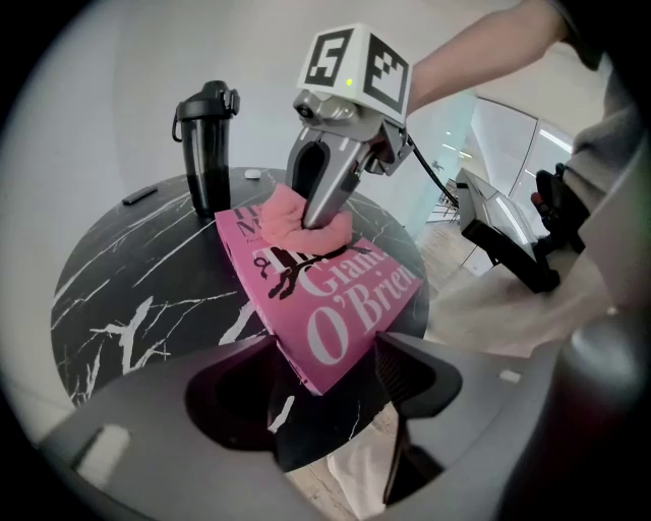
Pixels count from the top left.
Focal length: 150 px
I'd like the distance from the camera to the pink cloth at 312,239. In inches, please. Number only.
6.0

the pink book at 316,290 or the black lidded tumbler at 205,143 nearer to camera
pink book

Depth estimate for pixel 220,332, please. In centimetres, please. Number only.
10.7

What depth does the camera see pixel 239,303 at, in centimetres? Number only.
13.1

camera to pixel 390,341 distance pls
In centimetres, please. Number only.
7.4

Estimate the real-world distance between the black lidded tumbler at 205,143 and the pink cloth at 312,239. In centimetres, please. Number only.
21.6

